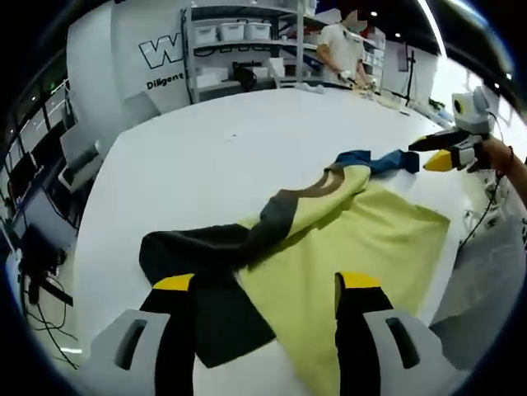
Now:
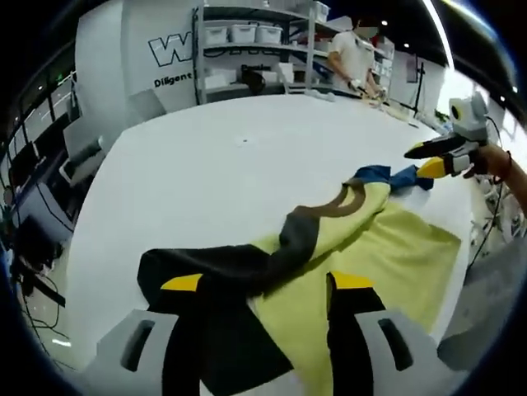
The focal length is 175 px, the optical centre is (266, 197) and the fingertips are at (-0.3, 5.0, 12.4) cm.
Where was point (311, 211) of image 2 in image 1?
[292, 194]
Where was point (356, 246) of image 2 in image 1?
[336, 224]
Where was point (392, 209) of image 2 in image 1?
[372, 190]
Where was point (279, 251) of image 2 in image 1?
[258, 226]
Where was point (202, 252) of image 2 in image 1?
[195, 231]
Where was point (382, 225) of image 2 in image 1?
[362, 205]
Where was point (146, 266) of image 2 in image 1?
[146, 249]
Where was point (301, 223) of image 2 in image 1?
[282, 205]
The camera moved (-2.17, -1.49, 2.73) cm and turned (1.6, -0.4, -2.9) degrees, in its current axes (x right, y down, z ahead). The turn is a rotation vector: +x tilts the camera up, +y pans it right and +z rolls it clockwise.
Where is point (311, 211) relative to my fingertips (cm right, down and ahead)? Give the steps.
Match in image 1: (292, 194)
Lens distortion: too large to triangulate
Estimated depth ~ 23.3 cm
Right of the camera = (x - centre x) * depth / focal length = (311 - 266) * 23.3 / 175 = 6.0 cm
Down from the camera = (y - centre y) * depth / focal length = (211 - 197) * 23.3 / 175 = 1.9 cm
From the fingertips = (right, down, depth) - fingertips = (6.0, 1.9, 23.3) - (-0.3, 5.0, 12.4) = (6.3, -3.1, 10.9) cm
Between the fingers? no
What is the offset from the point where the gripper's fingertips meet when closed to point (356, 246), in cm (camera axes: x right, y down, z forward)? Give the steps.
Match in image 1: (336, 224)
Lens distortion: too large to triangulate
Estimated depth ~ 21.4 cm
Right of the camera ~ 12.6 cm
Down from the camera ~ 6.8 cm
From the fingertips = (right, down, depth) - fingertips = (12.6, 6.8, 21.4) - (-0.3, 5.0, 12.4) = (12.9, 1.8, 9.0) cm
Between the fingers? no
